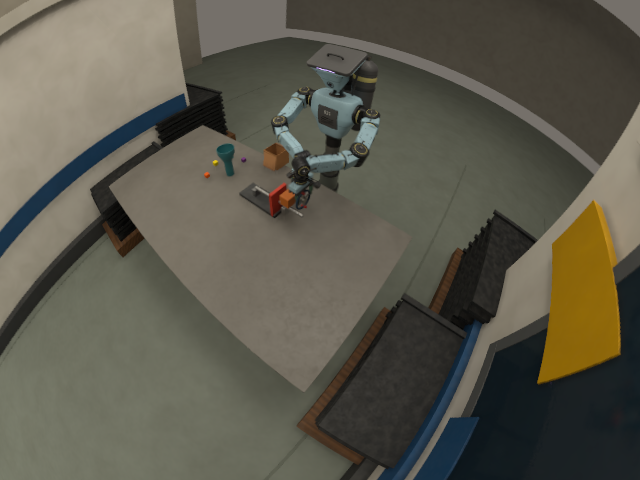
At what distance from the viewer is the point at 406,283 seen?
2175 millimetres

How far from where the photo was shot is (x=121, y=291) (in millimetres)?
1871

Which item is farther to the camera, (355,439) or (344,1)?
(344,1)

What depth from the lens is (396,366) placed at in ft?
4.090

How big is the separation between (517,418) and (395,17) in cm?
1273.1

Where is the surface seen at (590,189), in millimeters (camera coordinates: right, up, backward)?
(1287, 240, -703)

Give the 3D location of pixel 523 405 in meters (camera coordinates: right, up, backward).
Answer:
(0.654, -0.532, -0.509)

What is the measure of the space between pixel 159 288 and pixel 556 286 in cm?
269.6

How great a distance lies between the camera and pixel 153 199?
143.4 cm

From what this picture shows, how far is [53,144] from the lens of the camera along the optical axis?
129.3 centimetres

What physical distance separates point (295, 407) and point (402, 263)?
1.551 metres

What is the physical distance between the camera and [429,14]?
6.809m

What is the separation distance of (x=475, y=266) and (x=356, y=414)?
1254 mm

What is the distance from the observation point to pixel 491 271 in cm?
139.2

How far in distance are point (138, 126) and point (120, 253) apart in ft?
4.411

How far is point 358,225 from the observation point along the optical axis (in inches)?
55.67

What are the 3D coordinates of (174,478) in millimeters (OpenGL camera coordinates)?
(-1055, -1730, -1045)

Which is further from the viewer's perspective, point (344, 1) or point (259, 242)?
point (344, 1)

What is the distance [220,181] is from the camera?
155.6 cm

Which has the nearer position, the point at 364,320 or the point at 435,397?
the point at 435,397

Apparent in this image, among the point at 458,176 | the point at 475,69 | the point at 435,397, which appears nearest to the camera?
the point at 435,397

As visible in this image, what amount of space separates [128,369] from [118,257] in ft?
3.874

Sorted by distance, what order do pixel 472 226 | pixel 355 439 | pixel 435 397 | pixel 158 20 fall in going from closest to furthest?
pixel 355 439 < pixel 435 397 < pixel 158 20 < pixel 472 226
